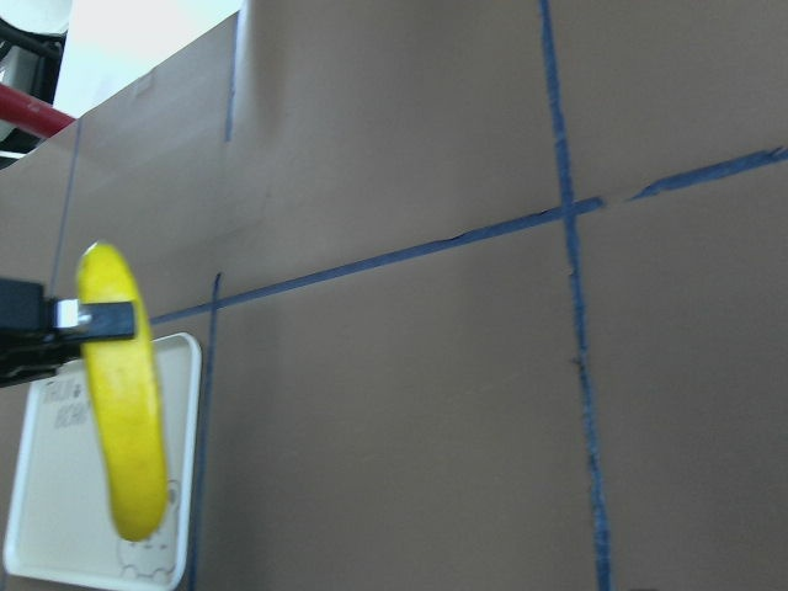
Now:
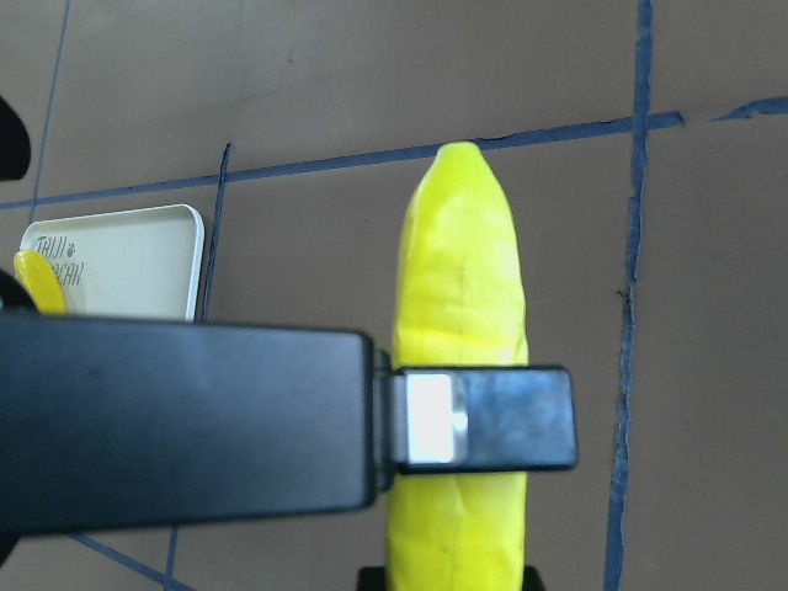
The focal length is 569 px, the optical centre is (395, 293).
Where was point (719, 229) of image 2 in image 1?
[650, 292]
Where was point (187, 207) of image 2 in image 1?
[184, 335]
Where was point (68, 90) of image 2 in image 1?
[74, 244]
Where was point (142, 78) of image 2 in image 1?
[140, 225]
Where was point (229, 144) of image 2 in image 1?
[220, 274]
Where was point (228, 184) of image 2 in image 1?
[221, 309]
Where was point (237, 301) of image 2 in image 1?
[234, 417]
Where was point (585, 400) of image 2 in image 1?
[561, 467]
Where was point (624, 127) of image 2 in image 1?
[555, 216]
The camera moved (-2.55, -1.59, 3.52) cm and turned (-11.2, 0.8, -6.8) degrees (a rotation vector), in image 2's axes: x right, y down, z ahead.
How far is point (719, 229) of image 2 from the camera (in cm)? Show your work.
Same point in image 1: (650, 292)
Lens distortion: small
Without the rotation = (650, 292) rotated by (11.2, -0.8, 6.8) degrees = (649, 210)
Disparity in x = 649 - 719 = -70 px
Pixels from centre = 649 - 395 = 254 px
Depth = (focal length * move right - pixels from centre * move ahead) / disparity = (569 * (-2.55) - 254 * 3.52) / (-70) = (-1450.95 - 894.08) / (-70) = -2345.03 / (-70) = 33.5 cm
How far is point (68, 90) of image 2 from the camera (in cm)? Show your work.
Same point in image 1: (74, 244)
Lens distortion: small
Without the rotation = (74, 244) rotated by (11.2, -0.8, 6.8) degrees = (64, 87)
Disparity in x = 64 - 68 = -4 px, too small to triangulate
Depth ≈ 79.2 cm
